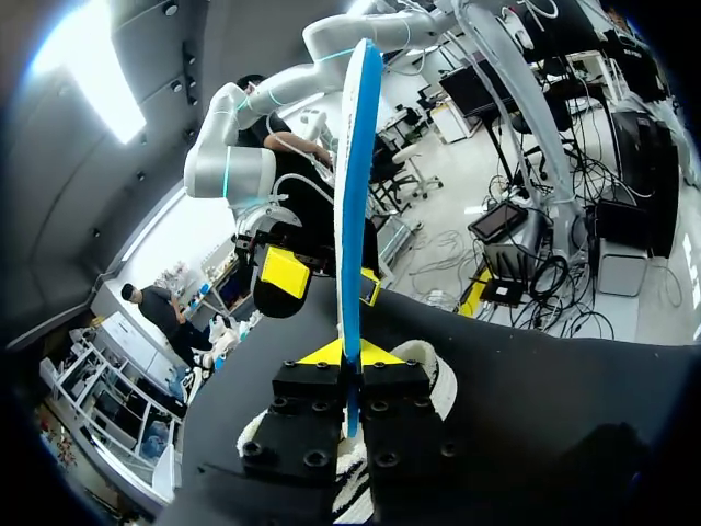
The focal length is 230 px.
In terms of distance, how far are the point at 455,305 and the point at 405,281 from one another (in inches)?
19.78

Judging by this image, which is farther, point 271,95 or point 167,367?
point 167,367

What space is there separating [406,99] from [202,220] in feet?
18.442

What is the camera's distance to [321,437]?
58 millimetres

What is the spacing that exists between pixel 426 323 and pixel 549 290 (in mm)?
813

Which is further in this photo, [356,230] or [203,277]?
[203,277]

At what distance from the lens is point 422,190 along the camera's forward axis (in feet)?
8.462

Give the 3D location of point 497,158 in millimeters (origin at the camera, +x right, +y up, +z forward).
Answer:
(1607, 1095, 2026)

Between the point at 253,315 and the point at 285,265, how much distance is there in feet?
4.346

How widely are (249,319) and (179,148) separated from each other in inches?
163.78

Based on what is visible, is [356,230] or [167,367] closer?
[356,230]

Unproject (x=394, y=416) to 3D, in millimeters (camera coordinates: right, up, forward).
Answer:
(15, -58, 68)

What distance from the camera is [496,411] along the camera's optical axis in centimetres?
13.4

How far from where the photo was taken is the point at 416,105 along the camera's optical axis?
4856 millimetres

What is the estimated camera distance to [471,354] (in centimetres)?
19.6

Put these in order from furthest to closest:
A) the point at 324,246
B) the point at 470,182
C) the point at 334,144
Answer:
the point at 470,182 > the point at 334,144 > the point at 324,246

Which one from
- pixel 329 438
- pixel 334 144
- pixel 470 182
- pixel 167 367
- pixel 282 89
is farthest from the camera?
pixel 167 367

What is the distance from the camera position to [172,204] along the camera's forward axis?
11.735 feet

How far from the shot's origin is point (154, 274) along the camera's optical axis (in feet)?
11.347

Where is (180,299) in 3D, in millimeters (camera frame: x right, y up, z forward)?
(-3510, -864, 3714)

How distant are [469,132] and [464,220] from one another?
7.955 feet

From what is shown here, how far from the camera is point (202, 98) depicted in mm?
2249

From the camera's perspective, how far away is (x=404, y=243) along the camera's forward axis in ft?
6.384
